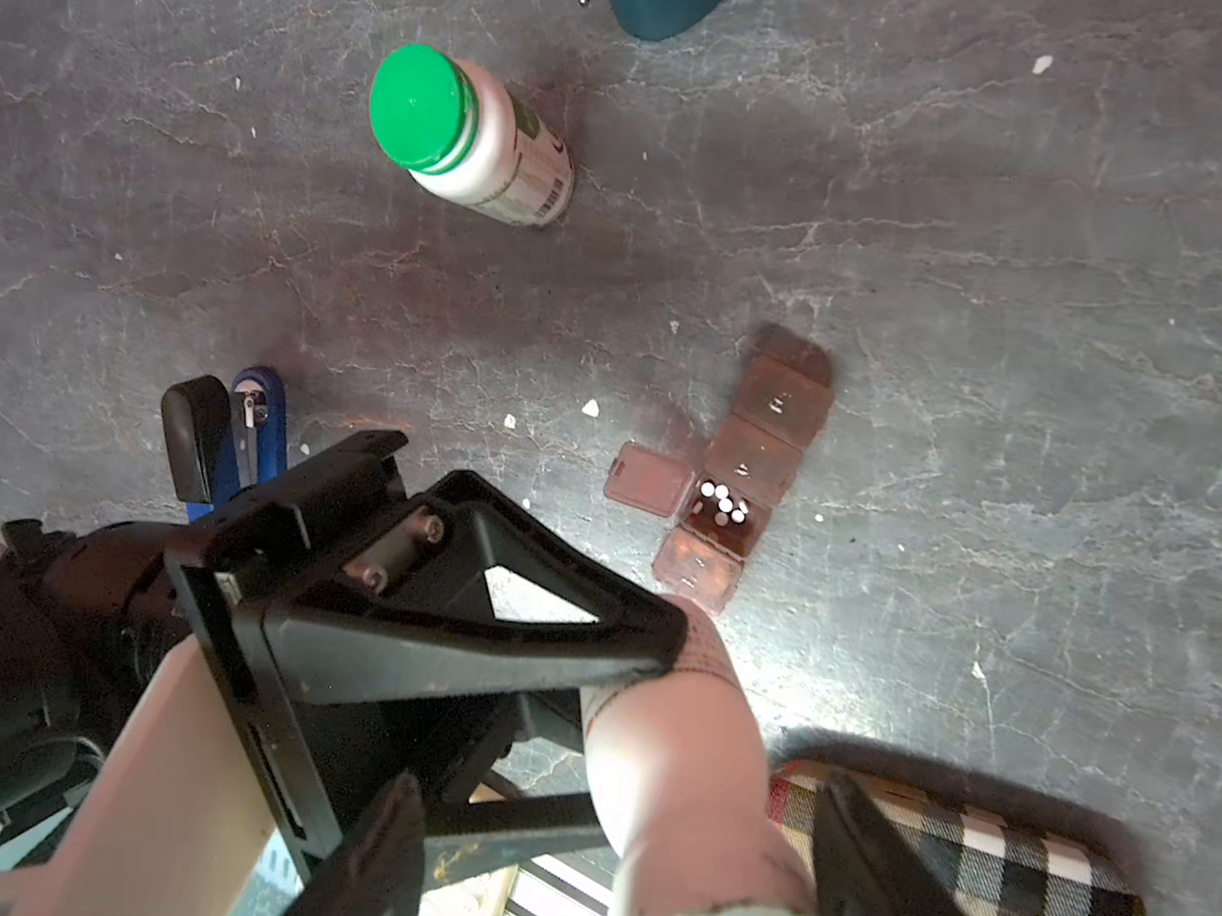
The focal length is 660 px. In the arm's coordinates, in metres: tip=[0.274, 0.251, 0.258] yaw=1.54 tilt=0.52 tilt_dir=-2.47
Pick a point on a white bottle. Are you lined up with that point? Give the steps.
White bottle: pixel (472, 143)
Spot straight below the gripper: (643, 746)
Offset right in the image ~ -0.105 m
Offset up in the image ~ 0.147 m
Image right, in the arm's axes = (cos(yaw), sin(yaw)) = (cos(1.54), sin(1.54)) = (0.031, 1.000)
Image up, in the arm's axes = (-sin(yaw), cos(yaw)) = (-1.000, 0.031)
Move = offset right * image right + offset up * image up = -0.105 * (0.031, 1.000) + 0.147 * (-1.000, 0.031) = (-0.150, -0.100) m
Target = tip + move = (0.274, 0.251) + (-0.150, -0.100) = (0.124, 0.151) m
Length of the move = sqrt((-0.150)**2 + (-0.100)**2) = 0.180 m
Lined up (within 0.02 m)? 0.180 >= 0.02, so no
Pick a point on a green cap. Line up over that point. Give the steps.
Green cap: pixel (420, 87)
Spot straight below the gripper: (643, 746)
Offset right in the image ~ -0.117 m
Offset up in the image ~ 0.162 m
Image right, in the arm's axes = (cos(yaw), sin(yaw)) = (cos(1.54), sin(1.54)) = (0.031, 1.000)
Image up, in the arm's axes = (-sin(yaw), cos(yaw)) = (-1.000, 0.031)
Move = offset right * image right + offset up * image up = -0.117 * (0.031, 1.000) + 0.162 * (-1.000, 0.031) = (-0.166, -0.112) m
Target = tip + move = (0.274, 0.251) + (-0.166, -0.112) = (0.108, 0.139) m
Length of the move = sqrt((-0.166)**2 + (-0.112)**2) = 0.200 m
Lined up already (within 0.02 m)? 0.200 >= 0.02, so no
